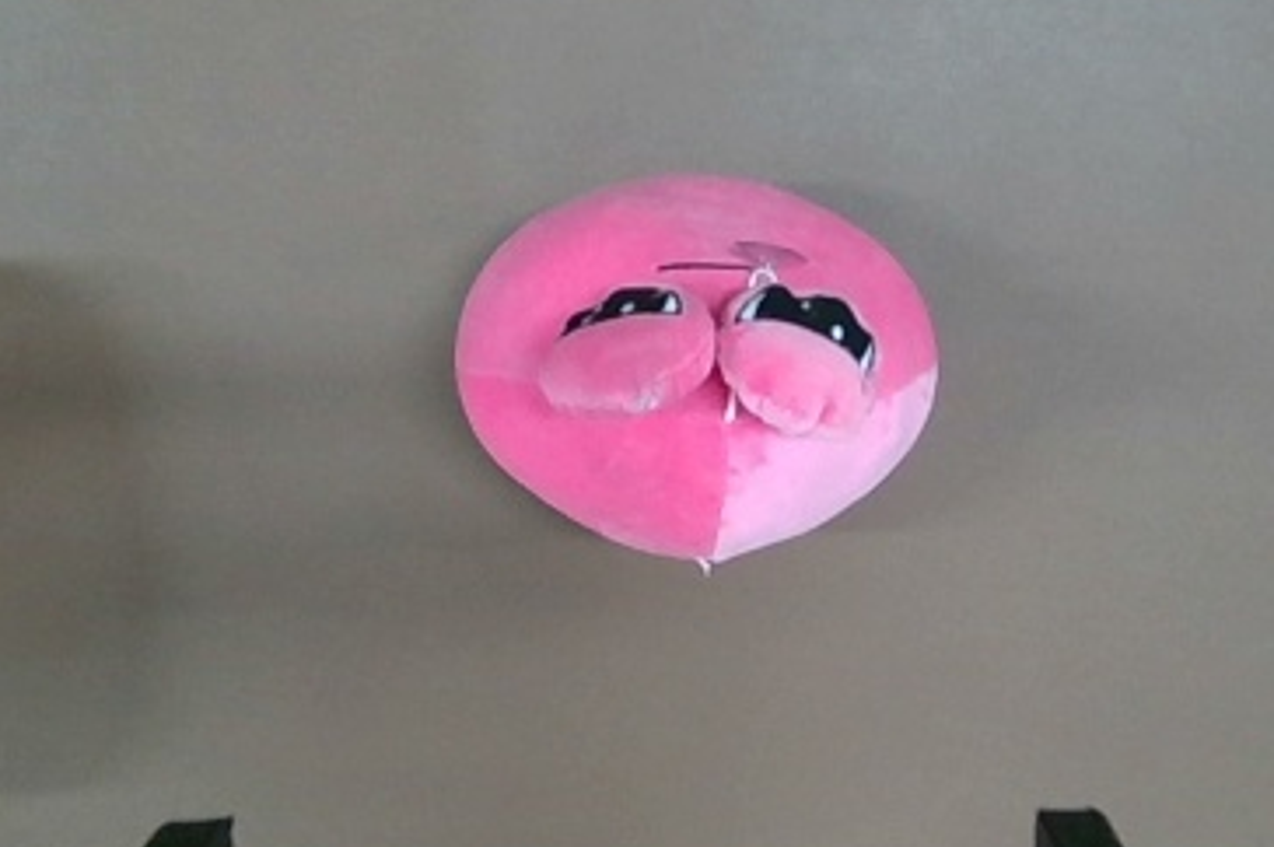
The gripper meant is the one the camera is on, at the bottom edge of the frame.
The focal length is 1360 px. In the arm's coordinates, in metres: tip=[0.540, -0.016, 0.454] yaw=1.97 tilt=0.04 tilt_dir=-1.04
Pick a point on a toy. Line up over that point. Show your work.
Toy: pixel (694, 355)
Where the gripper would land: (726, 411)
Offset right in the picture: about -0.009 m
Offset up in the picture: about 0.023 m
Picture right, in the arm's axes = (cos(yaw), sin(yaw)) = (cos(1.97), sin(1.97)) = (-0.389, 0.921)
Picture up, in the arm's axes = (-sin(yaw), cos(yaw)) = (-0.921, -0.389)
Move = offset right * picture right + offset up * picture up = -0.009 * (-0.389, 0.921) + 0.023 * (-0.921, -0.389) = (-0.018, -0.017) m
Goal = tip + move = (0.540, -0.016) + (-0.018, -0.017) = (0.522, -0.033) m
Distance to move = sqrt((-0.018)^2 + (-0.017)^2) = 0.025 m
Lined up before moving (within 0.02 m)? 0.025 >= 0.02, so no
